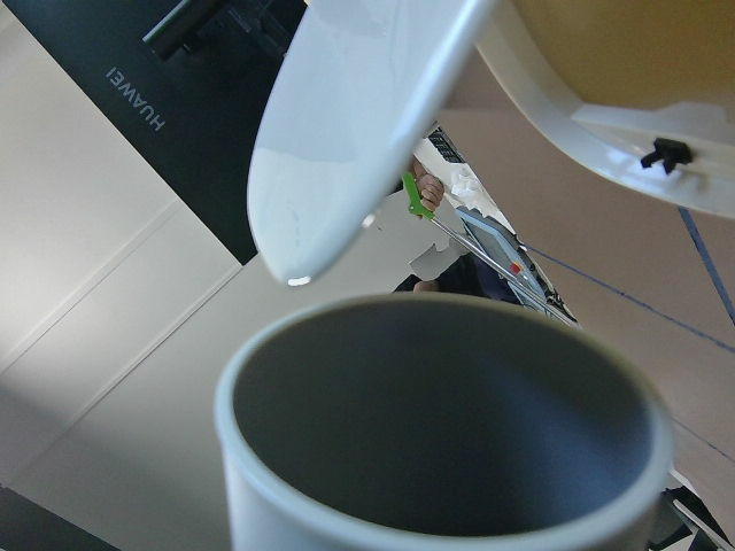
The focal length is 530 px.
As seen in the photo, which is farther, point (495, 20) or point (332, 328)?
point (495, 20)

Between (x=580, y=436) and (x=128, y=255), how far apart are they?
2710 mm

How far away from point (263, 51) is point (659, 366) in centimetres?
74.2

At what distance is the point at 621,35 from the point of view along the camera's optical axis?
0.600ft

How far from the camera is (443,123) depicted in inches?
29.65

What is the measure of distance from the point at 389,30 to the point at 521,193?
0.63 m

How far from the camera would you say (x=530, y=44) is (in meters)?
0.19

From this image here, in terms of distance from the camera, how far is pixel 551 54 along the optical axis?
0.632ft

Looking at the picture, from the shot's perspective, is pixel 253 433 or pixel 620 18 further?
pixel 620 18

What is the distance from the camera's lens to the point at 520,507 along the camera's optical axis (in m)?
0.14

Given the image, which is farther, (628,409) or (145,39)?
(145,39)

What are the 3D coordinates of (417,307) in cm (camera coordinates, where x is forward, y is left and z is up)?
(15.0, -1.4, -0.9)

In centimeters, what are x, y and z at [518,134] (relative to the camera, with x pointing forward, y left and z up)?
(57.9, -16.3, 15.2)

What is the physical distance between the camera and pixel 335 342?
146 mm

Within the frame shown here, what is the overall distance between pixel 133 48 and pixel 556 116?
712 millimetres

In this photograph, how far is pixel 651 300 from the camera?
2.055ft

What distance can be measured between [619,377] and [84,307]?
9.278 feet

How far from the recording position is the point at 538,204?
696 millimetres

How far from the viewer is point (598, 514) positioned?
0.10 meters

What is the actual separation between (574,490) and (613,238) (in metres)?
0.50

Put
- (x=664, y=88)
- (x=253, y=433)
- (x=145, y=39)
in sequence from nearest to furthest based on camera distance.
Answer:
(x=253, y=433), (x=664, y=88), (x=145, y=39)

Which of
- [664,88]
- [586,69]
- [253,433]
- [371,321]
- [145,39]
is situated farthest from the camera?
[145,39]

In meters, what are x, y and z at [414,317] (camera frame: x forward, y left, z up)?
(0.150, -0.013, -0.012)
